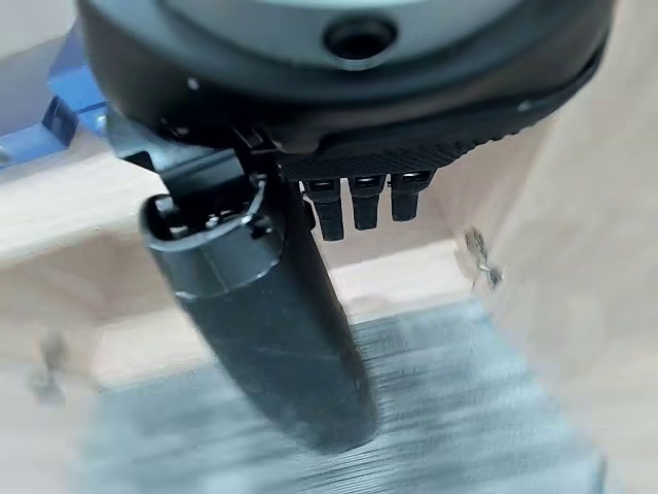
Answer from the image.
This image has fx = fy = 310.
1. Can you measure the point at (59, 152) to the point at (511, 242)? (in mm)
Looks like 522mm.
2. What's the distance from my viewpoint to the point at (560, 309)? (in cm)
Looks like 33.6cm.
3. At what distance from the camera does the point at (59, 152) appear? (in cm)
Roughly 34.4cm from the viewpoint.
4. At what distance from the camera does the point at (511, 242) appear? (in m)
Somewhere near 0.363m.
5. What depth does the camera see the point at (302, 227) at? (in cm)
The depth is 6.8cm.
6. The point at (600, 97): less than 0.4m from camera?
Yes.
